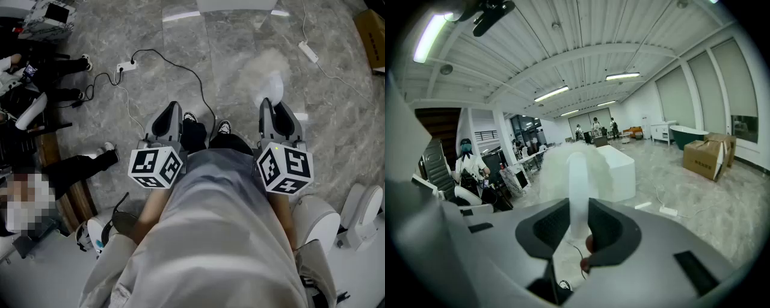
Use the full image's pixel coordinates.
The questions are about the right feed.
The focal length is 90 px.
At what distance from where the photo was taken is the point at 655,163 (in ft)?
5.91

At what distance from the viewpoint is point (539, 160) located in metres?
3.75

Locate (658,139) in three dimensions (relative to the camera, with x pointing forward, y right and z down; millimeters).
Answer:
(3002, 3188, -622)

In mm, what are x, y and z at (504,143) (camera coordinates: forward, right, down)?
(2253, -2279, -350)

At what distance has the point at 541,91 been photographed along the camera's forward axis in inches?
105.20

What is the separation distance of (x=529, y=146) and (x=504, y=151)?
502.7 centimetres

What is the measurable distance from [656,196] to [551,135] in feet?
21.64

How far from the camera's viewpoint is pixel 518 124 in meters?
6.58

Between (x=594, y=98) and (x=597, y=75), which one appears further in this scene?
(x=594, y=98)

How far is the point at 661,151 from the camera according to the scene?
225.8 centimetres

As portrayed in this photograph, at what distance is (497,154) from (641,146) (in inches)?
202.22

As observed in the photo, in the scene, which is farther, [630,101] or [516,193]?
[630,101]

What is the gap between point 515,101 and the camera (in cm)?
261.2

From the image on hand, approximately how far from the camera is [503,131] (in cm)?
222.2

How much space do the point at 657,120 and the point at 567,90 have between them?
13.694 ft

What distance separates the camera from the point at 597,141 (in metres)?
3.33

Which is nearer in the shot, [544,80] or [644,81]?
[544,80]
